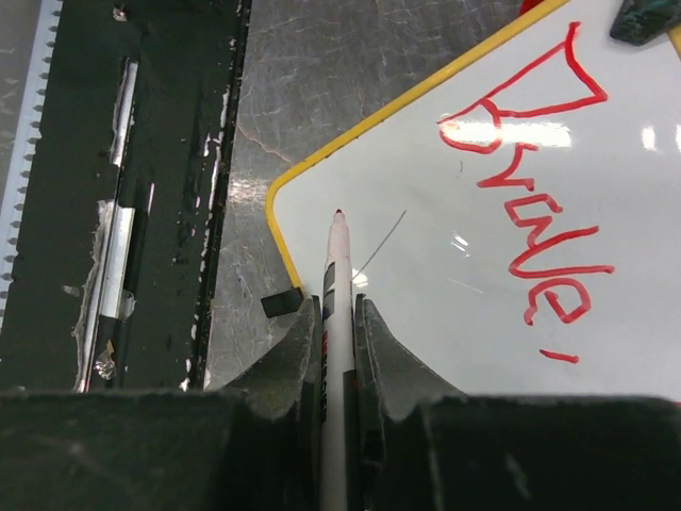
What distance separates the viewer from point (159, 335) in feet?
0.939

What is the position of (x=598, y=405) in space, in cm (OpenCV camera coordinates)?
(2.0, 1.1, 3.4)

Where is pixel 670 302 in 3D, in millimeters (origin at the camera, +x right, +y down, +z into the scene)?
(127, 18, 174)

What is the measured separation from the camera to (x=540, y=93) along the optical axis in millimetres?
188

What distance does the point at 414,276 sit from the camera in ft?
0.756

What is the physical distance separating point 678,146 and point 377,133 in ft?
0.412

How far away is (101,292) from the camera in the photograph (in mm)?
285

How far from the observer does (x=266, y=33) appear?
1.041 ft

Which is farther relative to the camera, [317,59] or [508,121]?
[317,59]

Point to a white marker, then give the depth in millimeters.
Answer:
[337,272], 157 millimeters

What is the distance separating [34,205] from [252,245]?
5.33 inches

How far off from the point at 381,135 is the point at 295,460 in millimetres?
185

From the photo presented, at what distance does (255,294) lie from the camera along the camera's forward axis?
0.295 m

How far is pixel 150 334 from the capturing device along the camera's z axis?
0.286m

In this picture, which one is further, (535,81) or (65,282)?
(65,282)

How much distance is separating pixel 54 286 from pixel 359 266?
0.615 ft

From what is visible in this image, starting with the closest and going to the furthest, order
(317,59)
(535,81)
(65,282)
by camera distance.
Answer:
(535,81)
(65,282)
(317,59)

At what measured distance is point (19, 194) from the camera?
0.286 m
